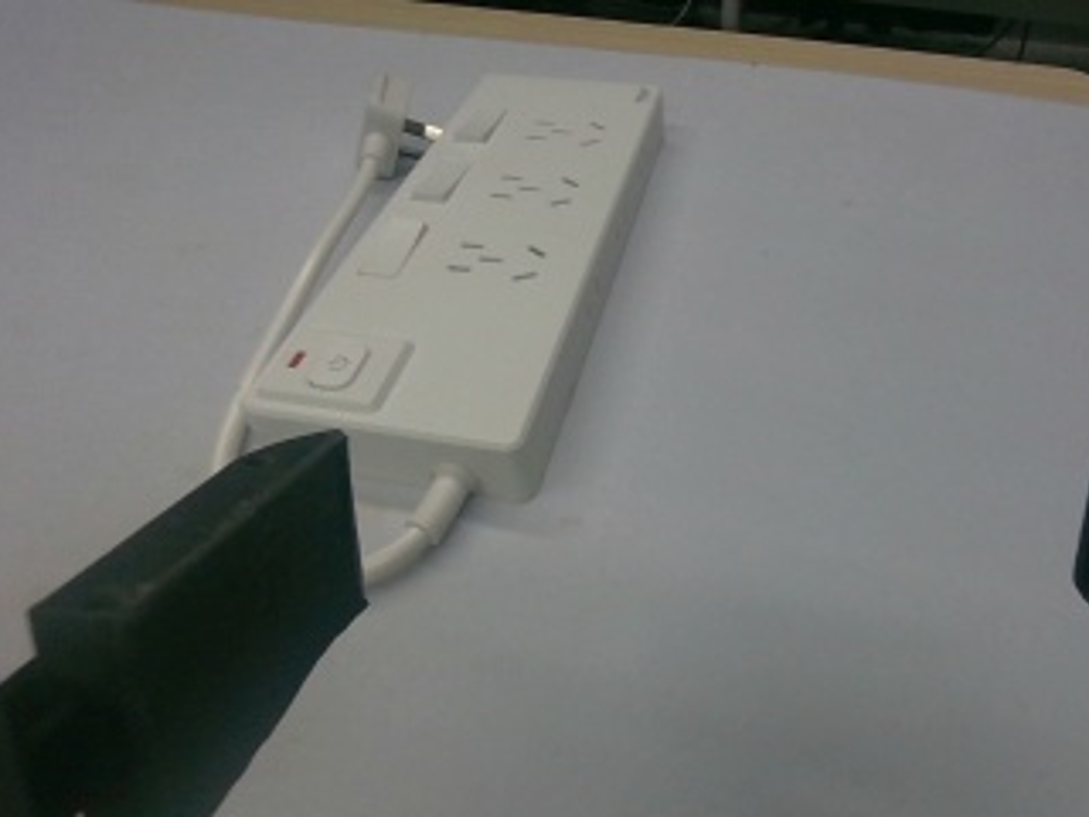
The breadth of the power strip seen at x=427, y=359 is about 9.0cm.
